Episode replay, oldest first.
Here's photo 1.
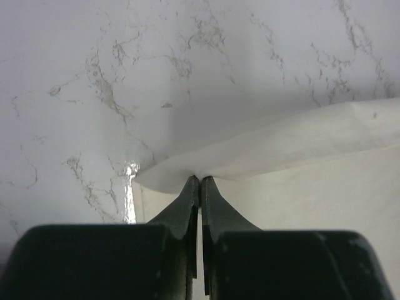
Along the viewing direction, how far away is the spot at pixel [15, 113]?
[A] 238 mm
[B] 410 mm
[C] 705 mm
A
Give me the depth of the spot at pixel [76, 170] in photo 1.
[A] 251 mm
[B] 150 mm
A
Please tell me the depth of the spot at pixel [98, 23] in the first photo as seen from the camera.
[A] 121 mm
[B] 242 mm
B
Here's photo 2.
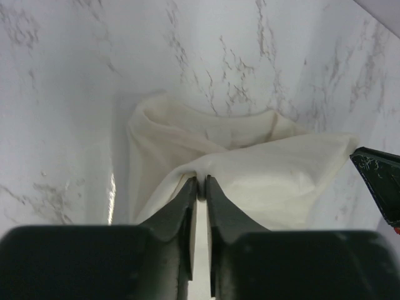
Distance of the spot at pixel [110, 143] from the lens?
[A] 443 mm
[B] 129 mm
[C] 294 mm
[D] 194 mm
D
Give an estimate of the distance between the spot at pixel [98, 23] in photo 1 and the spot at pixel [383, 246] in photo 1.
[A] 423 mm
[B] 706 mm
A
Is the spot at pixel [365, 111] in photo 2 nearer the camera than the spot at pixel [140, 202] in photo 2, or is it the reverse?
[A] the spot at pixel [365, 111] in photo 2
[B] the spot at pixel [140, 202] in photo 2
B
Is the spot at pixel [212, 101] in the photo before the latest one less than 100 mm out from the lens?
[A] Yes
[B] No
B
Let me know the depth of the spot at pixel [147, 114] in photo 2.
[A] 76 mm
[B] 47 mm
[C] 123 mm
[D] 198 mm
D
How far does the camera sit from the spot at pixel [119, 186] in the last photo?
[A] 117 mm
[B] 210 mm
B
